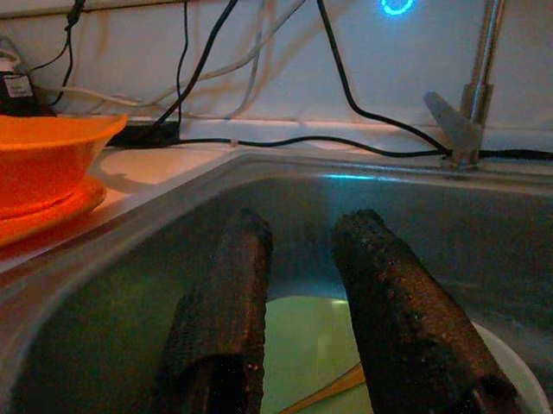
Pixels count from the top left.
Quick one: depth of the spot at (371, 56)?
424 mm.
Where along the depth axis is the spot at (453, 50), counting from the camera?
390 mm.
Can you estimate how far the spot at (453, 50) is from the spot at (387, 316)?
418 mm.
